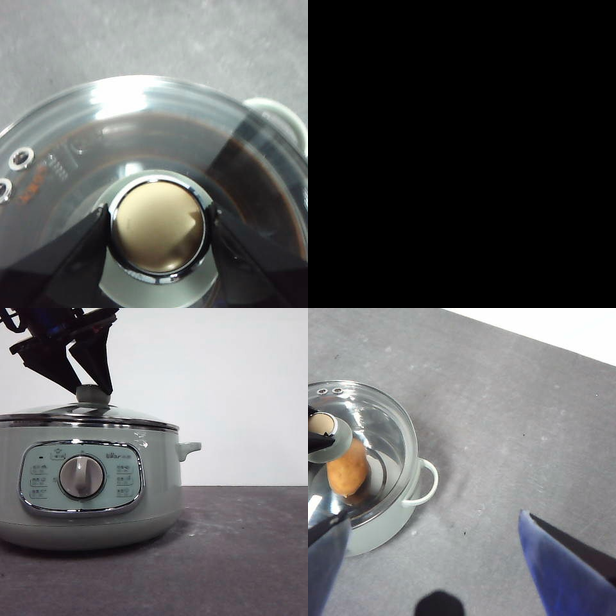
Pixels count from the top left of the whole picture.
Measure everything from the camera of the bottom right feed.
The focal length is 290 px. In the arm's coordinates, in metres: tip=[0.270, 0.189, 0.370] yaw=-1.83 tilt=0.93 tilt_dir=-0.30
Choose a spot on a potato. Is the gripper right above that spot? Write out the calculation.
Potato: at (347, 470)
Spot straight below the gripper: (417, 604)
Error right in the image ~ -0.111 m
Error up in the image ~ 0.162 m
Image right, in the arm's axes = (cos(yaw), sin(yaw)) = (cos(-1.83), sin(-1.83)) = (-0.256, -0.967)
Image up, in the arm's axes = (-sin(yaw), cos(yaw)) = (0.967, -0.256)
Move = error right * image right + error up * image up = -0.111 * (-0.256, -0.967) + 0.162 * (0.967, -0.256) = (0.185, 0.066) m
Goal = tip + move = (0.270, 0.189) + (0.185, 0.066) = (0.455, 0.255) m
Distance to move = sqrt(0.185**2 + 0.066**2) = 0.196 m
Lined up (within 0.02 m)? 0.196 >= 0.02, so no
